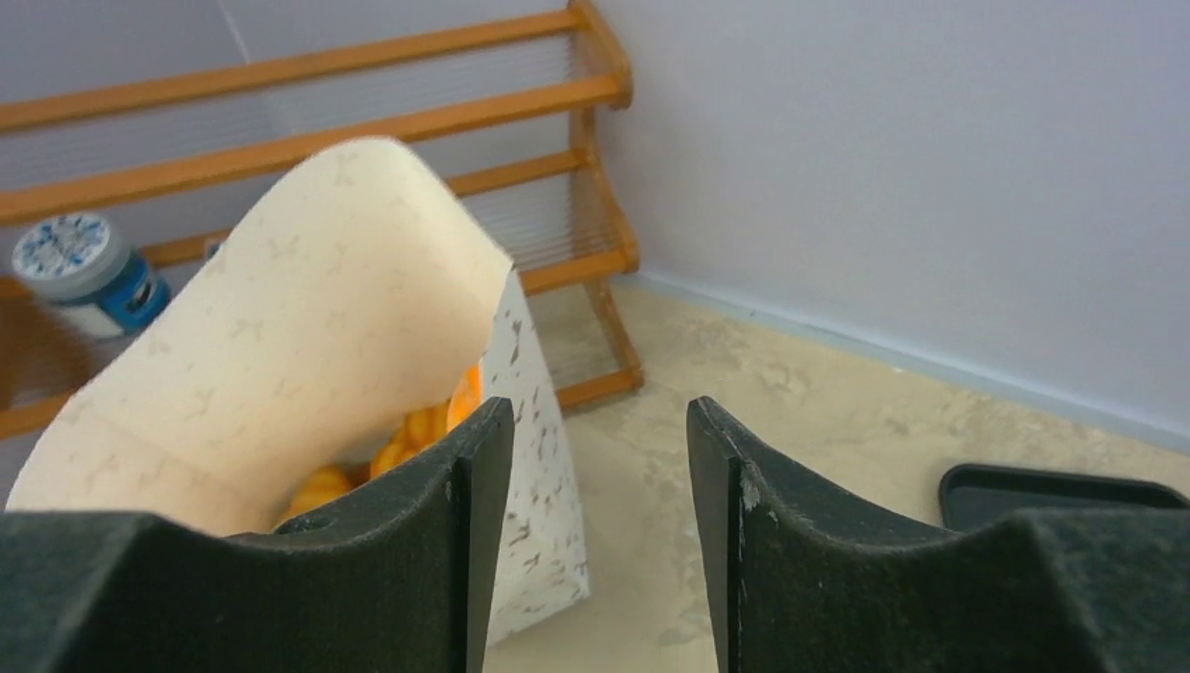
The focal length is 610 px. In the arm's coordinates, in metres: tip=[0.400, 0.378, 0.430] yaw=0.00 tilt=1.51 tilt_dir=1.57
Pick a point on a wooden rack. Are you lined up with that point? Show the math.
Wooden rack: pixel (601, 244)
Going straight down, the gripper lands at: (603, 657)
Offset right in the image ~ -0.001 m
Offset up in the image ~ 0.317 m
Image right, in the arm's axes = (cos(yaw), sin(yaw)) = (cos(0.00), sin(0.00)) = (1.000, 0.000)
Image up, in the arm's axes = (-sin(yaw), cos(yaw)) = (0.000, 1.000)
Move = offset right * image right + offset up * image up = -0.001 * (1.000, 0.000) + 0.317 * (0.000, 1.000) = (-0.001, 0.317) m
Target = tip + move = (0.400, 0.378) + (-0.001, 0.317) = (0.399, 0.695) m
Distance to move = sqrt((-0.001)**2 + 0.317**2) = 0.317 m
Lined up (within 0.02 m)? 0.317 >= 0.02, so no
